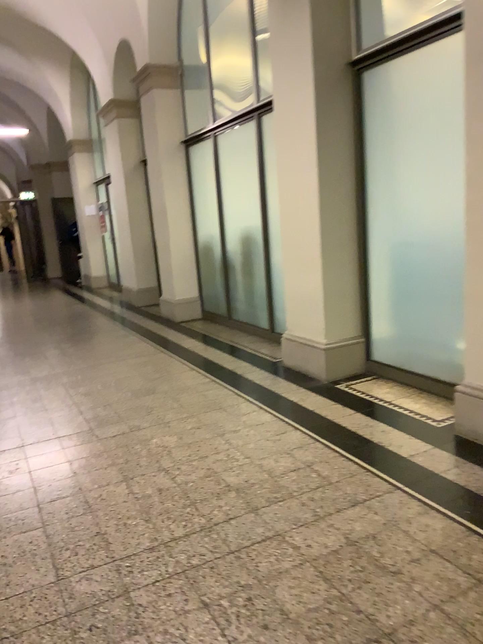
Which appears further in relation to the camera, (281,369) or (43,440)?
(281,369)

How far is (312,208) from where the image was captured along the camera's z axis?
3793mm

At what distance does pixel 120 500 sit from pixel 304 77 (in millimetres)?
2873

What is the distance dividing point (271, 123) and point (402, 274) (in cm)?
148

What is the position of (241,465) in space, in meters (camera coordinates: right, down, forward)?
(0.01, 0.75, 2.65)

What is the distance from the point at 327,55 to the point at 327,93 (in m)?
0.24

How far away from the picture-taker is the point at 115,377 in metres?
4.36

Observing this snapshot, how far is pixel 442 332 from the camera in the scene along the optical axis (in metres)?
3.25

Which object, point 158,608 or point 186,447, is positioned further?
point 186,447

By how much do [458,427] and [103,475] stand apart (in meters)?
1.83

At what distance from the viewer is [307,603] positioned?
1681mm

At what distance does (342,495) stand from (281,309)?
247 cm

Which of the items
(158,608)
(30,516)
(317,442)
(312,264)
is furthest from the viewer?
(312,264)

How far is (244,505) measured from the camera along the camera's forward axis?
2.28 metres

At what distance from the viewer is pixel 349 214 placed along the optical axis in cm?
390

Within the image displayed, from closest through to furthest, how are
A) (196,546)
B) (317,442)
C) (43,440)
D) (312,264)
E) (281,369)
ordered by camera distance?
1. (196,546)
2. (317,442)
3. (43,440)
4. (312,264)
5. (281,369)

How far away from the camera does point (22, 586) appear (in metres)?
1.87

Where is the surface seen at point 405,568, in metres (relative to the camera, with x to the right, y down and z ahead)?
(0.56, 0.86, 1.81)

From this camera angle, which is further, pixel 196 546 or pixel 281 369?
pixel 281 369

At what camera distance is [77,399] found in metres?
3.84

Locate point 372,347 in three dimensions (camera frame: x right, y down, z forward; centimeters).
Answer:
(101, 25, 410)

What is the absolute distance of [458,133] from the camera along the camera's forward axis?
297 centimetres

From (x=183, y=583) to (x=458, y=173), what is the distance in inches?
98.3
